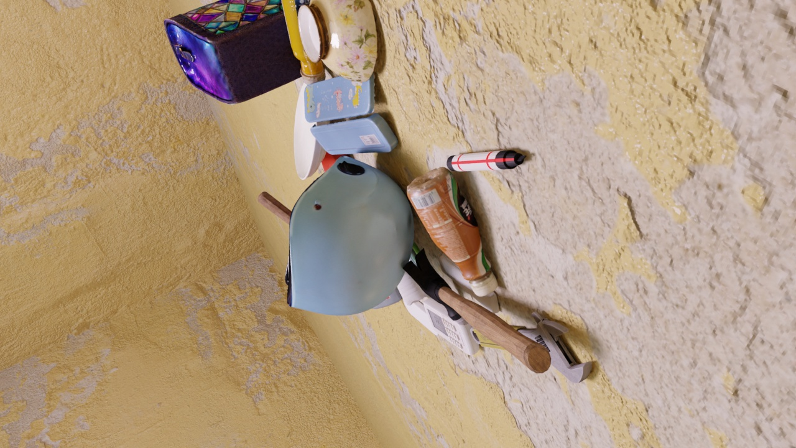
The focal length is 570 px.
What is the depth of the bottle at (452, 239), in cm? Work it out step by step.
Edge pixels: (423, 174), (490, 295)
True span ≈ 16.7 cm
Span in the image = √((490 - 423)² + (295 - 174)²) = 138 px
Depth = focal length · true span / span in the image = 570 · 16.7 / 138 = 69.0 cm
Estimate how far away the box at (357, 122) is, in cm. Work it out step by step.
Edge pixels: (305, 88), (396, 146)
True span ≈ 16.4 cm
Span in the image = √((396 - 305)² + (146 - 88)²) = 108 px
Depth = focal length · true span / span in the image = 570 · 16.4 / 108 = 86.6 cm
